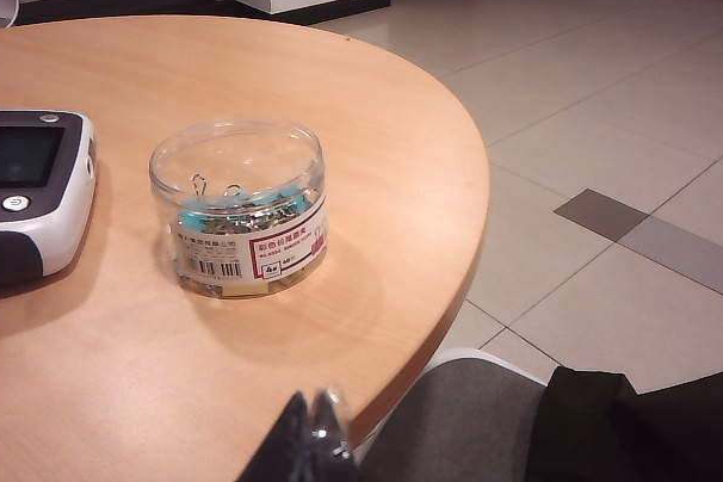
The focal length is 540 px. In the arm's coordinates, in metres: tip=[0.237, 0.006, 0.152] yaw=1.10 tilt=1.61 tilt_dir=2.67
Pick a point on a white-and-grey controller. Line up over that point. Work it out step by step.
White-and-grey controller: pixel (22, 197)
Where the gripper would land: below the image
Offset right in the image ≈ -0.192 m
Offset up in the image ≈ 0.202 m
Image right, in the arm's axes = (cos(yaw), sin(yaw)) = (cos(1.10), sin(1.10)) = (0.454, 0.891)
Image up, in the arm's axes = (-sin(yaw), cos(yaw)) = (-0.891, 0.454)
Move = offset right × image right + offset up × image up = -0.192 × (0.454, 0.891) + 0.202 × (-0.891, 0.454) = (-0.267, -0.079) m
Target = tip + move = (0.237, 0.006) + (-0.267, -0.079) = (-0.030, -0.073) m
Distance to move = √((-0.267)² + (-0.079)²) = 0.278 m
Lined up to begin with (within 0.02 m)? 0.278 ≥ 0.02, so no
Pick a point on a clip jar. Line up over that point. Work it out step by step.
Clip jar: pixel (239, 209)
Where the gripper would land: below the image
Offset right in the image ≈ -0.060 m
Offset up in the image ≈ 0.173 m
Image right, in the arm's axes = (cos(yaw), sin(yaw)) = (cos(1.10), sin(1.10)) = (0.454, 0.891)
Image up, in the arm's axes = (-sin(yaw), cos(yaw)) = (-0.891, 0.454)
Move = offset right × image right + offset up × image up = -0.060 × (0.454, 0.891) + 0.173 × (-0.891, 0.454) = (-0.181, 0.025) m
Target = tip + move = (0.237, 0.006) + (-0.181, 0.025) = (0.056, 0.031) m
Distance to move = √((-0.181)² + 0.025²) = 0.183 m
Lined up to begin with (within 0.02 m)? 0.183 ≥ 0.02, so no
